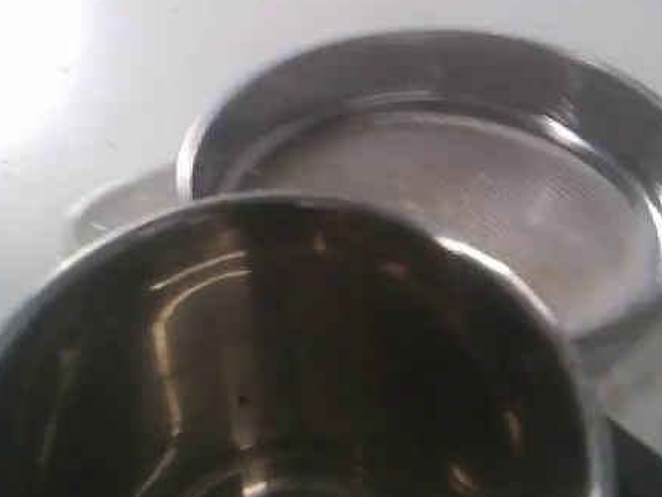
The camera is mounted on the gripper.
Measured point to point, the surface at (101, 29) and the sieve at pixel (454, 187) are 26 centimeters apart.
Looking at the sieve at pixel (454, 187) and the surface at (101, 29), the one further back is the surface at (101, 29).
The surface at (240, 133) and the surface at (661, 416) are 22 centimeters apart.
